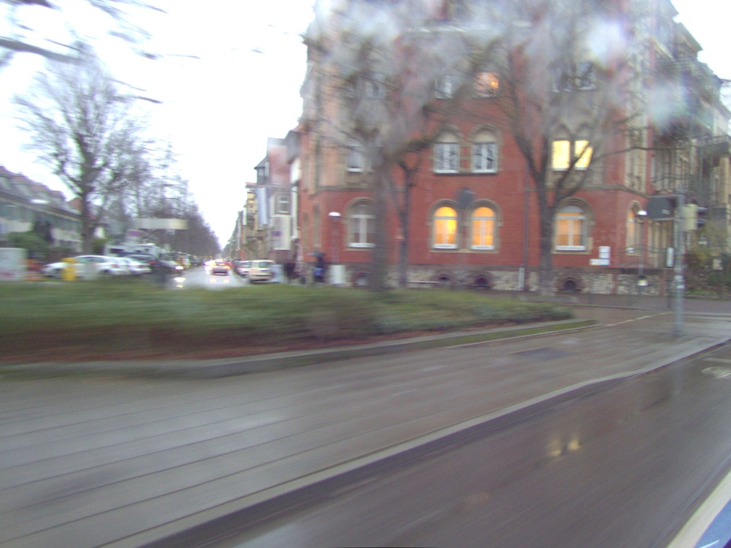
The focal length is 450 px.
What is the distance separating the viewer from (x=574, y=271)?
23.0 metres

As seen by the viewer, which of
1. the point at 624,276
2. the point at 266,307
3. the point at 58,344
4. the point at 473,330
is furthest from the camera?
the point at 624,276

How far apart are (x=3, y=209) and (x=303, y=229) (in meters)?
30.3

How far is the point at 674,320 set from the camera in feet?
41.4

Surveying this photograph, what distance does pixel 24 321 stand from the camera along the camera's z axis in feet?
18.1

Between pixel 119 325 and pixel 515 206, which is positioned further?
pixel 515 206

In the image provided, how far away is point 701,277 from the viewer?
71.0 feet

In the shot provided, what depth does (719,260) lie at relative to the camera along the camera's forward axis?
1062 inches

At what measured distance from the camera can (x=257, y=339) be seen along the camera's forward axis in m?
6.16

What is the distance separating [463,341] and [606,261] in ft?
57.1

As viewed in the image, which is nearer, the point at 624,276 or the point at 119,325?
the point at 119,325

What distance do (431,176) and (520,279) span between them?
23.3 feet

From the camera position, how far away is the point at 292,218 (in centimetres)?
4874

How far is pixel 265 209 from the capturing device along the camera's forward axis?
52.6m

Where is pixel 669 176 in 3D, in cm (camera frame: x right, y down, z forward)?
(1854, -567, 2671)

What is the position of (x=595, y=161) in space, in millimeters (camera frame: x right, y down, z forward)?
(11545, -5402, 22092)

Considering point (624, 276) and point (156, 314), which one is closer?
point (156, 314)

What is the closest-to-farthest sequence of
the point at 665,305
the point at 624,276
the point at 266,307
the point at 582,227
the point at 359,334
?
the point at 266,307, the point at 359,334, the point at 665,305, the point at 624,276, the point at 582,227

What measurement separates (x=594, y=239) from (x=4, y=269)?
3050 cm

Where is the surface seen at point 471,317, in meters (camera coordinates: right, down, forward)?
(2.12, 0.82, 8.94)

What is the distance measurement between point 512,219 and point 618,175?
5.40m

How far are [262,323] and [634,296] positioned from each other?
16.4 metres

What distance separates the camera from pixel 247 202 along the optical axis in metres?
77.9
